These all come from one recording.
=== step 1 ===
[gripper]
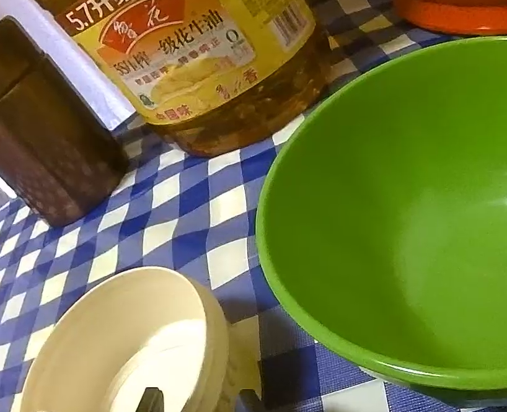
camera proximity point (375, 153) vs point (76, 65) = point (375, 153)
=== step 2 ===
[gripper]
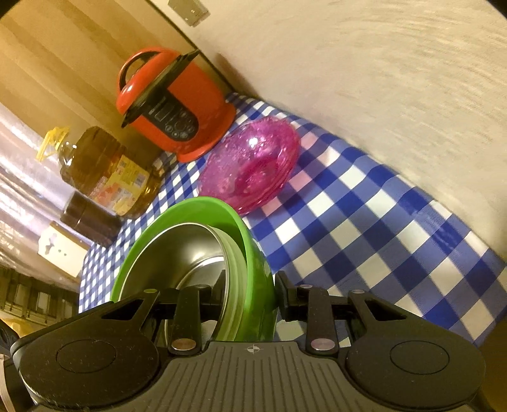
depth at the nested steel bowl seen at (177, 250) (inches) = 6.7
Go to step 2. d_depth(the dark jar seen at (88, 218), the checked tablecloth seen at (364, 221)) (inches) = 13.6
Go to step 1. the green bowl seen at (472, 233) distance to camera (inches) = 7.3
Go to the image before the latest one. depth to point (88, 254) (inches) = 14.1
